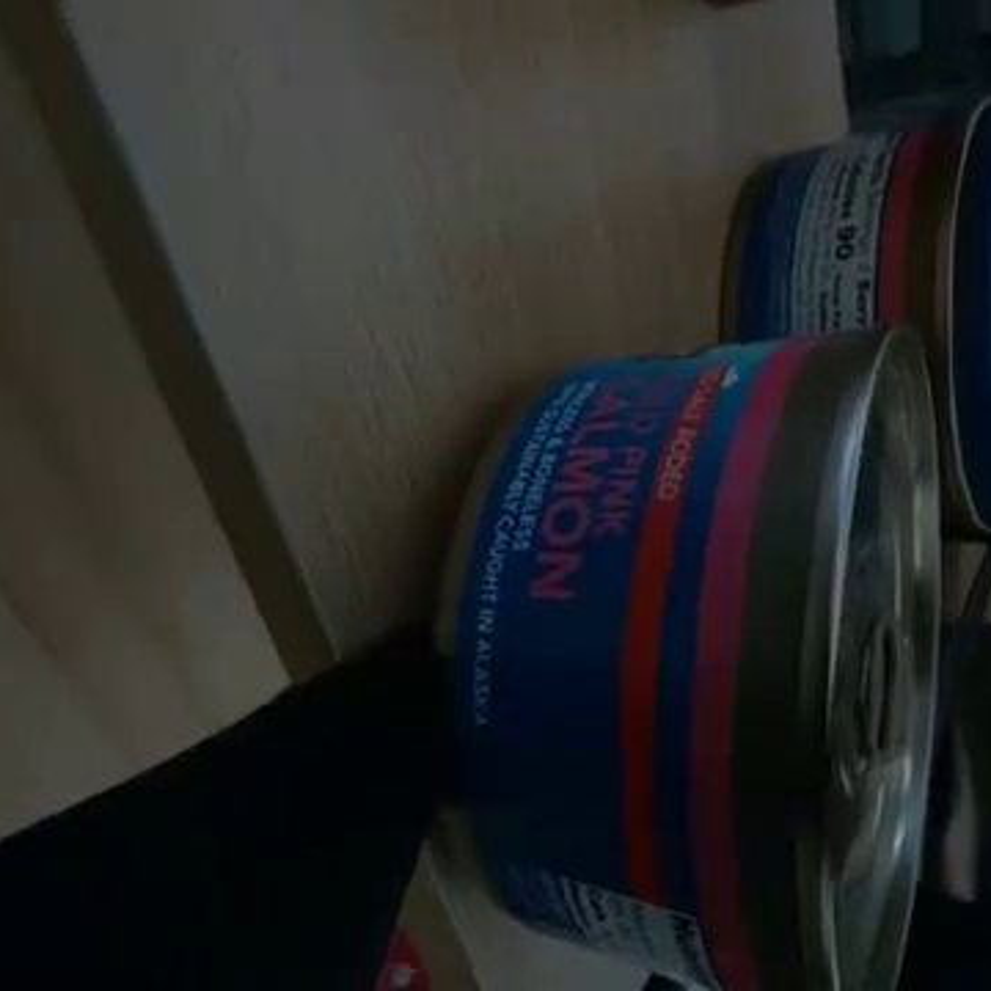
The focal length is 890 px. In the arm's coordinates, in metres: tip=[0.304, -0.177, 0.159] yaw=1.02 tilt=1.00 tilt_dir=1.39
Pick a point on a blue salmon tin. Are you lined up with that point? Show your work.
Blue salmon tin: at (689, 648)
Spot straight below the gripper: (55, 561)
Offset right in the image: about -0.023 m, ignoring height (the point only appears right of the landing spot because of the viewpoint)
Offset up in the image: about 0.006 m, ignoring height (the point only appears below the landing spot because of the viewpoint)
Image right, in the arm's axes = (cos(yaw), sin(yaw)) = (cos(1.02), sin(1.02)) = (0.523, 0.852)
Image up, in the arm's axes = (-sin(yaw), cos(yaw)) = (-0.852, 0.523)
Move = offset right * image right + offset up * image up = -0.023 * (0.523, 0.852) + 0.006 * (-0.852, 0.523) = (-0.017, -0.016) m
New position = tip + move = (0.304, -0.177) + (-0.017, -0.016) = (0.287, -0.193) m
Length of the move = sqrt((-0.017)^2 + (-0.016)^2) = 0.023 m
Lined up (within 0.02 m)? 0.023 >= 0.02, so no
